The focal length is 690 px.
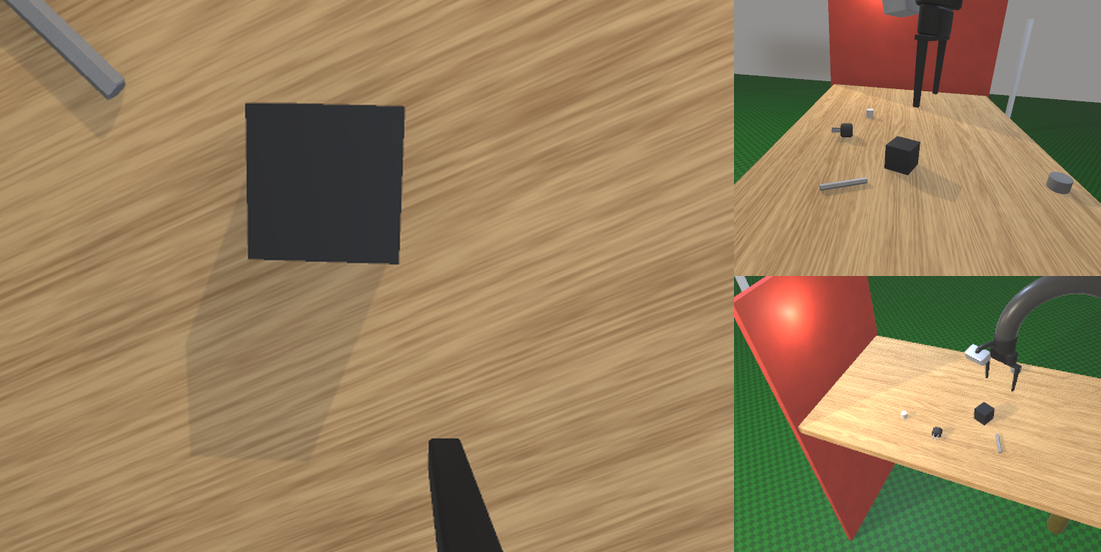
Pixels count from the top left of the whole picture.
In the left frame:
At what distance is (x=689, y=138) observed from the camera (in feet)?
0.798

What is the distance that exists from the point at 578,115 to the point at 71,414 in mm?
227

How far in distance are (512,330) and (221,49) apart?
0.147m

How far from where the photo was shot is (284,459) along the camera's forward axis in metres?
0.280

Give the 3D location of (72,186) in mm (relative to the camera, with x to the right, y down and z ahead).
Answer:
(-109, -33, 256)

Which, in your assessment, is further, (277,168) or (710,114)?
(710,114)

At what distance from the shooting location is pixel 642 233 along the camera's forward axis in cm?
25.2

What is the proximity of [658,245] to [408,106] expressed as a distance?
10.4cm

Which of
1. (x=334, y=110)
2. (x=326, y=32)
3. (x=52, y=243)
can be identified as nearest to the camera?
(x=334, y=110)

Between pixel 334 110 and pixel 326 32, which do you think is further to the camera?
pixel 326 32

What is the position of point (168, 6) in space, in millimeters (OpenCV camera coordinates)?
(-69, -93, 239)

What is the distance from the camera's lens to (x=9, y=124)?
0.825 ft

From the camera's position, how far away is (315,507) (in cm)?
28.5

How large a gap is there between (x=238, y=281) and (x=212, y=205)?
30mm

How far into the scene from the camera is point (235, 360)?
0.271 meters

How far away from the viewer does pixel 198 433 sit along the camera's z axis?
0.279m

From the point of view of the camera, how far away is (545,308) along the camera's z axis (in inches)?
10.26

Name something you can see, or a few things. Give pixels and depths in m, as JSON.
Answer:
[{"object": "cube", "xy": [325, 181], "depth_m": 0.206}]
